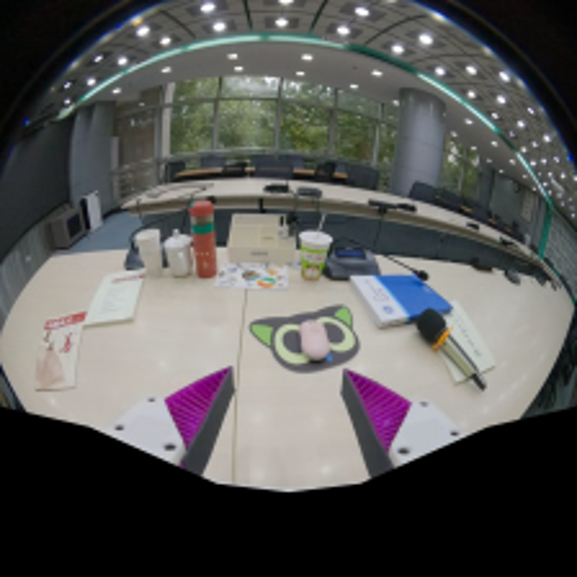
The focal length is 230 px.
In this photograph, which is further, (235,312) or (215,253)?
(215,253)

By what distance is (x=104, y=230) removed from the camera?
2898mm

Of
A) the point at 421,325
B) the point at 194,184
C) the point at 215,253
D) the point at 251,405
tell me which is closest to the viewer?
the point at 251,405

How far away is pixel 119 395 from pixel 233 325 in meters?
0.305

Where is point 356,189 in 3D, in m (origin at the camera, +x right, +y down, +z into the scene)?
(0.788, -1.143, 2.363)

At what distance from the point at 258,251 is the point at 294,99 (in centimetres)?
523.7

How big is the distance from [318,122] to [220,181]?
3734 mm

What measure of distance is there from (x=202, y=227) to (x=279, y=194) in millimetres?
1222

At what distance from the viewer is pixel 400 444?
64 mm

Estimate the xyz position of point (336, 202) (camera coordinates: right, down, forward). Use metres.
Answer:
(0.380, -0.688, 1.699)

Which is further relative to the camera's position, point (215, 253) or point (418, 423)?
point (215, 253)

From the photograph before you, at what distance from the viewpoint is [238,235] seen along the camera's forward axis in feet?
2.407

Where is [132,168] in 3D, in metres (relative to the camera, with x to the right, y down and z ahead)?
(-3.666, -2.792, 3.720)

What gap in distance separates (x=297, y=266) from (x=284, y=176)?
6.999 ft

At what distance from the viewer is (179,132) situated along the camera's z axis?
3.728 metres

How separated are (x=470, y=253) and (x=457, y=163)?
450.7 centimetres

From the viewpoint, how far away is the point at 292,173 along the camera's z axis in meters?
2.461

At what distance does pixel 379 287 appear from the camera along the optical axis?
24.86 inches

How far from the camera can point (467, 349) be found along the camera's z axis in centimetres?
44.8

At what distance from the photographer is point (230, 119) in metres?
3.892

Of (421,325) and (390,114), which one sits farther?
(390,114)

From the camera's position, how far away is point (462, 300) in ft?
2.184

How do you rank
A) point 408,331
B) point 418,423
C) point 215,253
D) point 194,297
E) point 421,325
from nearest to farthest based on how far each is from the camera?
point 418,423 < point 421,325 < point 408,331 < point 194,297 < point 215,253
